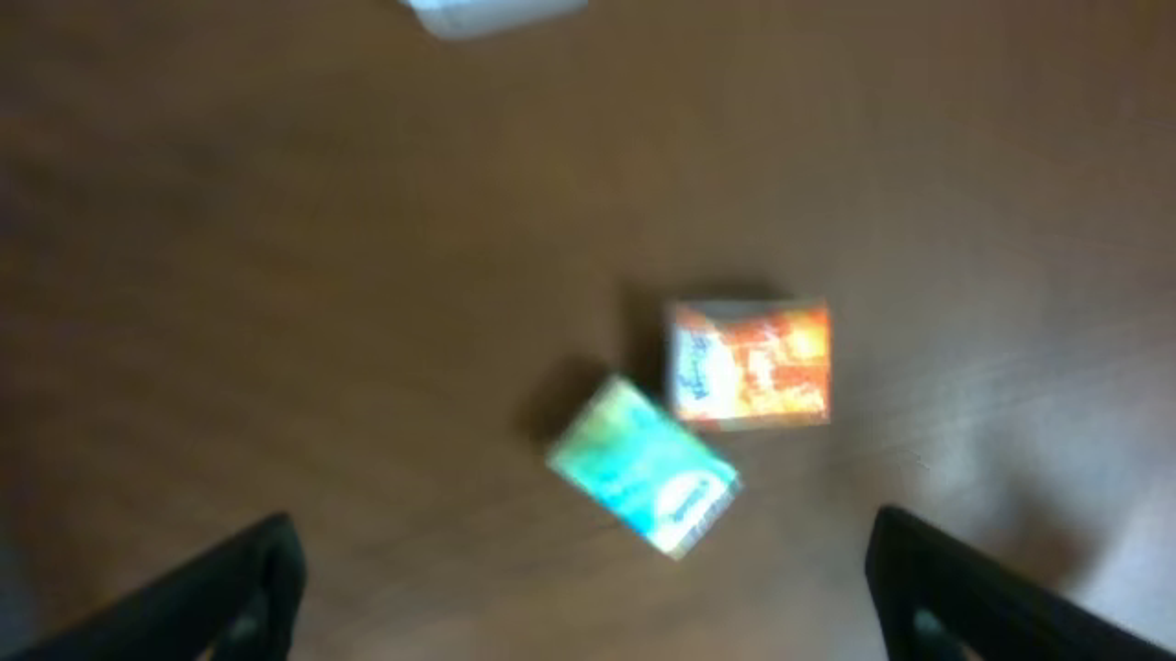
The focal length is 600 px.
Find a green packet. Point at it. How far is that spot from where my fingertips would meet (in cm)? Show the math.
Where the fingertips would meet: at (584, 543), depth ≈ 9.5 cm
Green packet: at (627, 452), depth ≈ 27.5 cm
Forward = object depth - fingertip depth = 27.5 - 9.5 = 18.0 cm
Right of the fingertips ≈ 1.8 cm
Down from the fingertips ≈ 2.2 cm
Total distance = √(forward² + right² + down²) = √(18.0² + 1.8² + 2.2²) = 18.2 cm
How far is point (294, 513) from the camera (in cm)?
30.1
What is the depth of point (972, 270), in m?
0.305
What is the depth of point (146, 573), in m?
0.301
